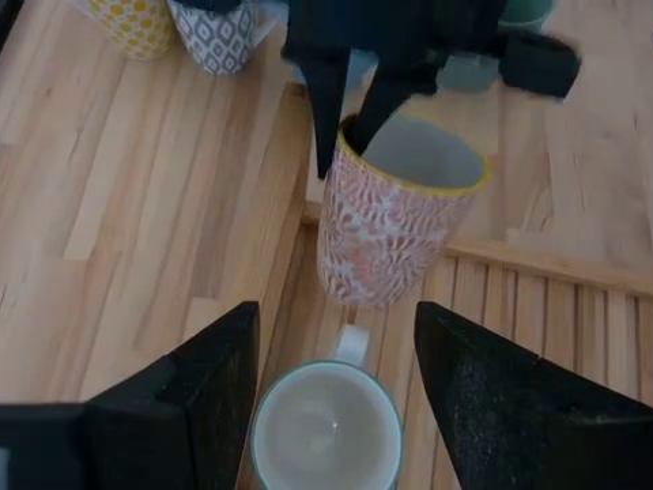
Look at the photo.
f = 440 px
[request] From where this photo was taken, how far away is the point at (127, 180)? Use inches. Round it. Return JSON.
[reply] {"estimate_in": 16}
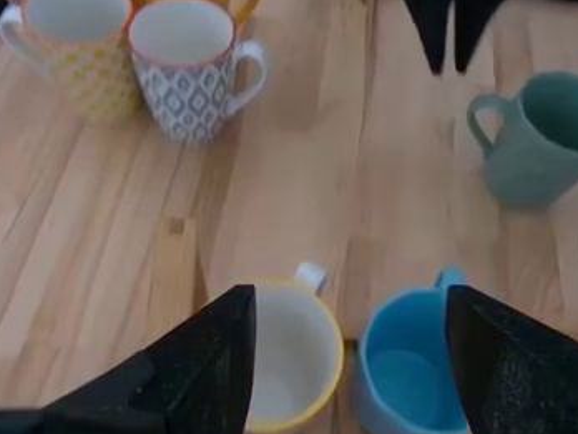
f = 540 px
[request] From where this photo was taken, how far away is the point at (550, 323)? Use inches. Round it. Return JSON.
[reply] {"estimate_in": 17}
